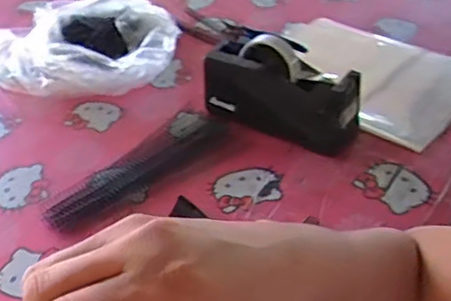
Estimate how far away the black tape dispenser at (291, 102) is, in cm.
73.8
